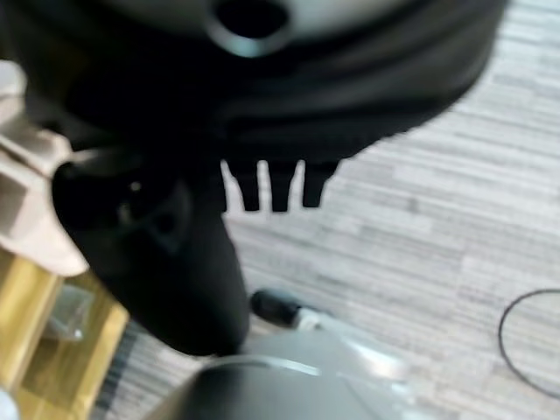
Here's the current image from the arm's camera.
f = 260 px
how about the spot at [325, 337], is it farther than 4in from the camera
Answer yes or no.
Yes
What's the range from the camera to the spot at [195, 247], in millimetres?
81mm
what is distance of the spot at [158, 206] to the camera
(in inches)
2.7in
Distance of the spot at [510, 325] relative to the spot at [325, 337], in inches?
17.2in
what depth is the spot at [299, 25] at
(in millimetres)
45mm
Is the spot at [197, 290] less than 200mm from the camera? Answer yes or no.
Yes
